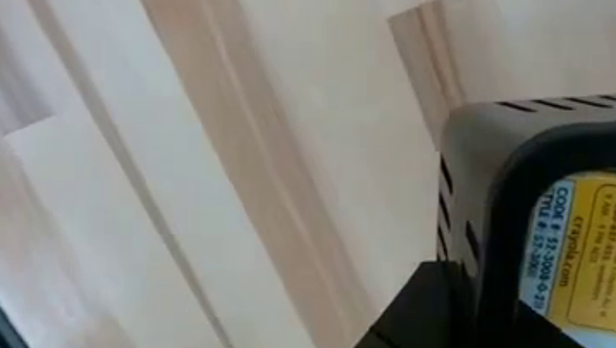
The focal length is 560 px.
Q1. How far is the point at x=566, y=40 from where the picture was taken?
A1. Approximately 20.9 centimetres.

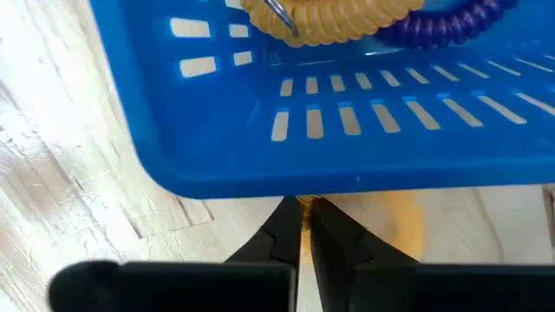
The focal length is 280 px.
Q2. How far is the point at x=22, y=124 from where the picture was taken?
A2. Approximately 10.1 centimetres.

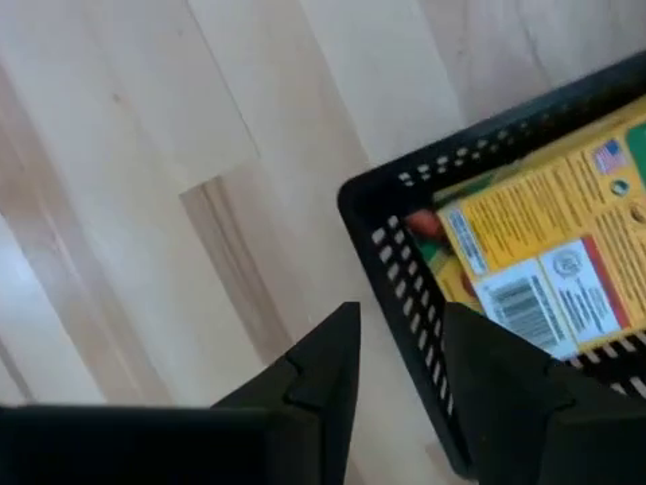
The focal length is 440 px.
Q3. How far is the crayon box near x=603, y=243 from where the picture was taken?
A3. Approximately 14.4 centimetres.

